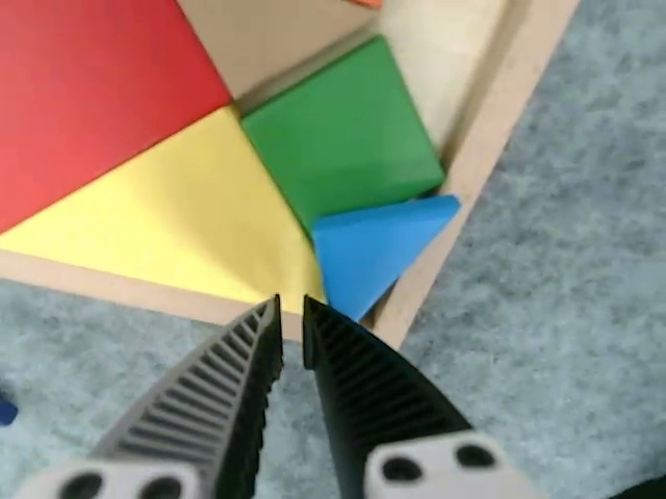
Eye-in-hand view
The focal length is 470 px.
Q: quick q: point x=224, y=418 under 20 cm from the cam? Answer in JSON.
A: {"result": true}
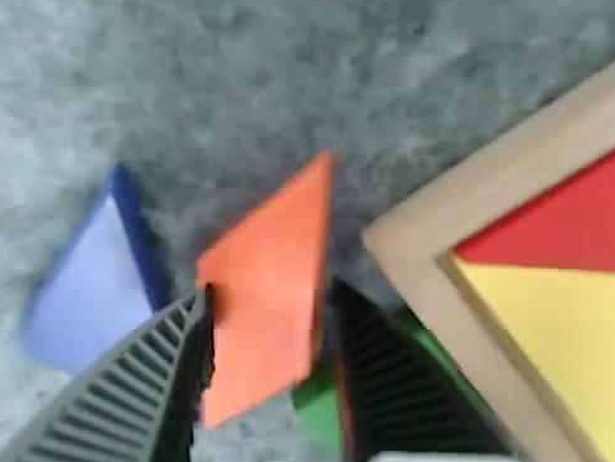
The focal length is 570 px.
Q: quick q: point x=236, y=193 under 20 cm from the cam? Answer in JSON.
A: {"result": true}
